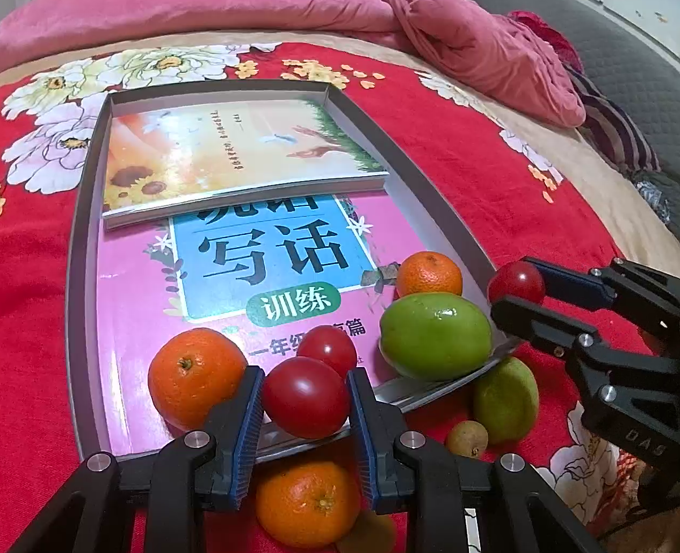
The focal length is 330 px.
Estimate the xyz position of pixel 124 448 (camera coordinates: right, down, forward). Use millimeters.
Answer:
(-88, 71, 102)

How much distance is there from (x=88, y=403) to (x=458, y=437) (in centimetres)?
16.9

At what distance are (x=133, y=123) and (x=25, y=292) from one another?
0.166 metres

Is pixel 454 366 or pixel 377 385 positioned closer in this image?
pixel 454 366

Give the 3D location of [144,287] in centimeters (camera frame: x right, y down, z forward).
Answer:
(-10.0, 0.5, 14.9)

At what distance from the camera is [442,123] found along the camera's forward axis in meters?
0.353

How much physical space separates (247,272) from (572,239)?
1.114 ft

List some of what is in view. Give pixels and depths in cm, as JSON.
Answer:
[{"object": "small tomato", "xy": [327, 348], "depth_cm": 13.1}, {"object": "grey tray", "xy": [87, 224], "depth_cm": 14.3}, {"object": "red tomato", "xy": [305, 396], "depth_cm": 9.8}, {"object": "green fruit", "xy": [435, 335], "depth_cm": 13.6}, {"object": "small orange", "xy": [428, 274], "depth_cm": 17.2}]

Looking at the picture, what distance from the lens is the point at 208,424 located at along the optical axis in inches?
3.14

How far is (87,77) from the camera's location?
248 mm

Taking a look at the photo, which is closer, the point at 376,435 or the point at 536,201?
the point at 376,435

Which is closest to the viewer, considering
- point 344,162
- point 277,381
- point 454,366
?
point 277,381

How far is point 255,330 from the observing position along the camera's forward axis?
154mm

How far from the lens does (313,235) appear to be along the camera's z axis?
20.2 centimetres

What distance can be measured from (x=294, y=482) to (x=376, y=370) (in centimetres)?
7.3

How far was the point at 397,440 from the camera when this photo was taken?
0.076m

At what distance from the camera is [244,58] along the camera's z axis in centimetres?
33.9

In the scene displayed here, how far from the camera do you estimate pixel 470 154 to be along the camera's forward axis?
1.073 feet
